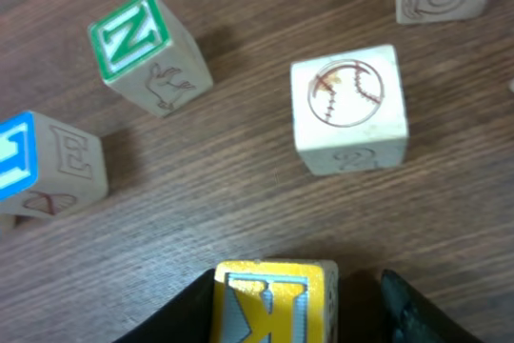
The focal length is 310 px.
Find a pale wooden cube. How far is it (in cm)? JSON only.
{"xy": [53, 181], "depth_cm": 11.3}
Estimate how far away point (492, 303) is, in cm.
9.2
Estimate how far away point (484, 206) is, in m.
0.099
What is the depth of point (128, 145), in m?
0.139
